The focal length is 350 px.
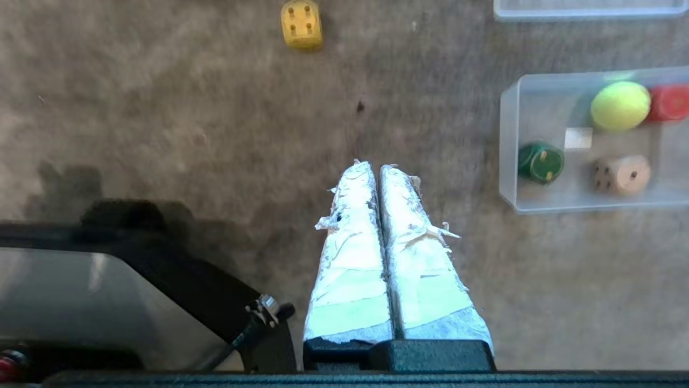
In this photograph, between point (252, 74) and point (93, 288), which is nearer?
point (93, 288)

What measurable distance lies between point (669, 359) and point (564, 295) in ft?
0.712

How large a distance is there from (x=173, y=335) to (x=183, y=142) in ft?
1.044

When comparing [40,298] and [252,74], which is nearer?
[40,298]

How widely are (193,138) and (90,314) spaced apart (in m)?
0.297

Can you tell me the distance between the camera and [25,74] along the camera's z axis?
53.3cm

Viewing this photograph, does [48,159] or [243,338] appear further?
[48,159]

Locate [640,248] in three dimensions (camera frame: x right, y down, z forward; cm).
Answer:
(47.3, 8.2, 55.5)

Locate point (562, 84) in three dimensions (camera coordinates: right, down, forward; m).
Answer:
(0.306, -0.158, 0.487)

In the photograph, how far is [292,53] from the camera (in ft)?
1.703

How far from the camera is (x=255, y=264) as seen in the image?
57.0cm

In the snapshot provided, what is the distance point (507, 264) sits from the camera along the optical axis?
0.561m

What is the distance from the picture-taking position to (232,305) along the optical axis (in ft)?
1.199

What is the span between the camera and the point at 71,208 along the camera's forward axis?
1.848 feet

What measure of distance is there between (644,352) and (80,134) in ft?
3.252

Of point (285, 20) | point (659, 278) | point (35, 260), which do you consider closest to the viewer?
point (35, 260)

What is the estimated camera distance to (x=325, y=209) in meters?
0.554

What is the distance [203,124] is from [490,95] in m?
0.439

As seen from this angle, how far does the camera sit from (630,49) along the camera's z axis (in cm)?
50.8

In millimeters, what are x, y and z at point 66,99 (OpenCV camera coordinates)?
(-435, -151, 537)

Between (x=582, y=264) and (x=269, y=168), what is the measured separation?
1.725 ft

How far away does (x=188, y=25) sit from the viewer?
0.516 meters

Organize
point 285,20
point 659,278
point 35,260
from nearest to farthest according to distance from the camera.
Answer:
1. point 35,260
2. point 285,20
3. point 659,278
